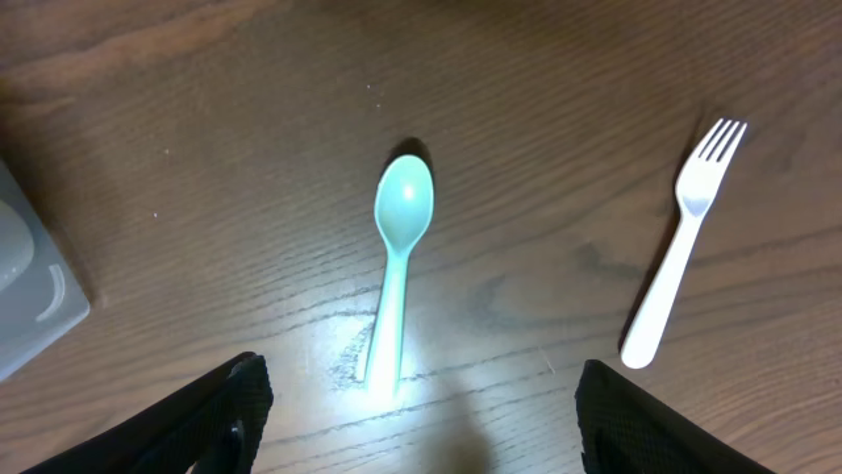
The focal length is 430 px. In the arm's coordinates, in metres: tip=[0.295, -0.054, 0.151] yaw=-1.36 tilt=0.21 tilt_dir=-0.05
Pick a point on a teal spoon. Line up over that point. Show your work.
Teal spoon: pixel (396, 265)
Spot straight below the gripper: (403, 237)
Gap right in the image ≈ -0.004 m
Gap up in the image ≈ -0.017 m
Image right, in the arm's axes = (cos(yaw), sin(yaw)) = (cos(-1.36), sin(-1.36)) = (0.209, -0.978)
Image up, in the arm's axes = (-sin(yaw), cos(yaw)) = (0.978, 0.209)
Move = gap right · image right + gap up · image up = -0.004 · (0.209, -0.978) + (-0.017) · (0.978, 0.209) = (-0.017, 0.000) m
Goal = tip + move = (0.295, -0.054) + (-0.017, 0.000) = (0.278, -0.054) m
Distance to move = √((-0.017)² + 0.000²) = 0.017 m
Lined up before the move (within 0.02 m)? 0.017 < 0.02, so yes
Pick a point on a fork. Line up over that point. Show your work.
Fork: pixel (678, 257)
Spot straight below the gripper: (403, 237)
Gap right in the image ≈ 0.166 m
Gap up in the image ≈ -0.013 m
Image right, in the arm's axes = (cos(yaw), sin(yaw)) = (cos(-1.36), sin(-1.36)) = (0.209, -0.978)
Image up, in the arm's axes = (-sin(yaw), cos(yaw)) = (0.978, 0.209)
Move = gap right · image right + gap up · image up = 0.166 · (0.209, -0.978) + (-0.013) · (0.978, 0.209) = (0.022, -0.165) m
Goal = tip + move = (0.295, -0.054) + (0.022, -0.165) = (0.317, -0.219) m
Distance to move = √(0.022² + (-0.165)²) = 0.166 m
Lined up before the move (within 0.02 m)? 0.166 ≥ 0.02, so no
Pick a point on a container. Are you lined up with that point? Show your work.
Container: pixel (33, 282)
Spot straight below the gripper: (403, 237)
Gap right in the image ≈ -0.218 m
Gap up in the image ≈ -0.029 m
Image right, in the arm's axes = (cos(yaw), sin(yaw)) = (cos(-1.36), sin(-1.36)) = (0.209, -0.978)
Image up, in the arm's axes = (-sin(yaw), cos(yaw)) = (0.978, 0.209)
Move = gap right · image right + gap up · image up = -0.218 · (0.209, -0.978) + (-0.029) · (0.978, 0.209) = (-0.074, 0.207) m
Goal = tip + move = (0.295, -0.054) + (-0.074, 0.207) = (0.221, 0.153) m
Distance to move = √((-0.074)² + 0.207²) = 0.220 m
Lined up (within 0.02 m)? 0.220 ≥ 0.02, so no
